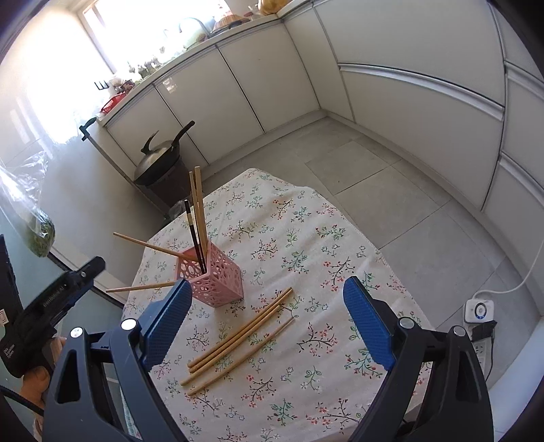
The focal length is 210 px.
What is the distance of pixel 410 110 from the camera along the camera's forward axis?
0.485 m

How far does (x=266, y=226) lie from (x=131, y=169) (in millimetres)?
1098

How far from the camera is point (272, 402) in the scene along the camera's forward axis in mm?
214

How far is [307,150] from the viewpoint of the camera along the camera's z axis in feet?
3.493

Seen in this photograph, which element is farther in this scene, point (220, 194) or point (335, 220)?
point (220, 194)

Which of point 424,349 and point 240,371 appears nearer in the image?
point 424,349

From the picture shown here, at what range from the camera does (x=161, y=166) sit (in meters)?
0.897

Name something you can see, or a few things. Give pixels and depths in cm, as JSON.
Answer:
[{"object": "floral tablecloth", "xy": [306, 238], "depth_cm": 37.5}]

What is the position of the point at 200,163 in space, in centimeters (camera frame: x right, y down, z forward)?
(-43.0, -39.1, 124.4)

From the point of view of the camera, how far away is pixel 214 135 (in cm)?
114.6

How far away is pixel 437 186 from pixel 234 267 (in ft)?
2.461

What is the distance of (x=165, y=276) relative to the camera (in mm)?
476

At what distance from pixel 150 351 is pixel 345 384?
9.86 inches

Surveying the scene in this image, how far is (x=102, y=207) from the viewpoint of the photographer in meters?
0.716

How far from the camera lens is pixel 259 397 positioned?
0.739 ft

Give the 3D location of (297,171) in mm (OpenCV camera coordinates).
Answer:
(138, -257, 982)

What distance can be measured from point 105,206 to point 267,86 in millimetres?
1065

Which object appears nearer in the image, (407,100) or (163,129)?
(407,100)
